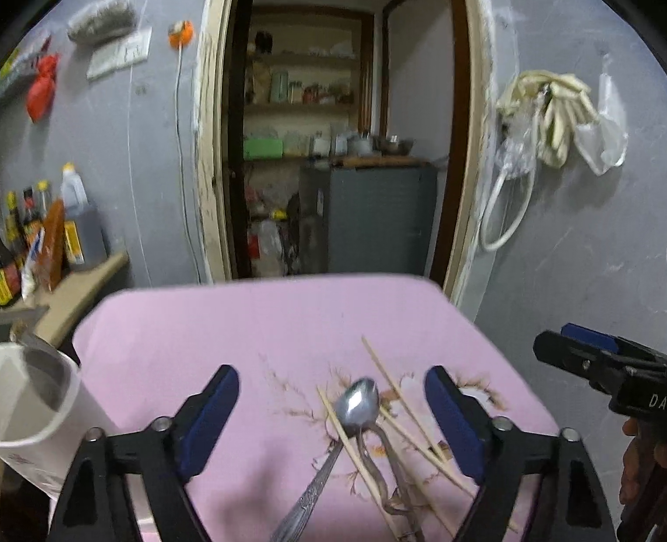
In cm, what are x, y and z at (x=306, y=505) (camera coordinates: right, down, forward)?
(-1.8, 15.6, 12.9)

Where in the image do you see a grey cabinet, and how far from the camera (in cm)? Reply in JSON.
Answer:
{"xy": [380, 219], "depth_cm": 105.3}

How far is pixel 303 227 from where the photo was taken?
1.399m

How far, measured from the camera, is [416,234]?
1144mm

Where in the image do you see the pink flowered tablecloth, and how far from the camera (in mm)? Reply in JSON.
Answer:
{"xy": [249, 333], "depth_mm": 283}

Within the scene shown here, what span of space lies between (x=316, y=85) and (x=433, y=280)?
1.558 metres

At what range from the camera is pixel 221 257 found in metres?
0.612

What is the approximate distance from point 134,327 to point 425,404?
31.9 cm

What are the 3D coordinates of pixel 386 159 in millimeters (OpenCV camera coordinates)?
(213, -456, 1015)

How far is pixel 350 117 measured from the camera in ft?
5.679

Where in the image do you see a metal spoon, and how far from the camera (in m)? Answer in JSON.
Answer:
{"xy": [320, 478], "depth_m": 0.150}

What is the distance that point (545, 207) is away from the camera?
0.548 metres

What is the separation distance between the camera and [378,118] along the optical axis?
1570mm

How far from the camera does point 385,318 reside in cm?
32.5

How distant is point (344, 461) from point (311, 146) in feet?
5.855

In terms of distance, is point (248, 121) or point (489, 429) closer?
point (489, 429)

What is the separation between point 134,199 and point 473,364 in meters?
0.695

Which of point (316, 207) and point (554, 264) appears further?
point (316, 207)

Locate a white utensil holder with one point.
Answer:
(34, 412)

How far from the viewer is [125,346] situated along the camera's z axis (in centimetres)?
21.8
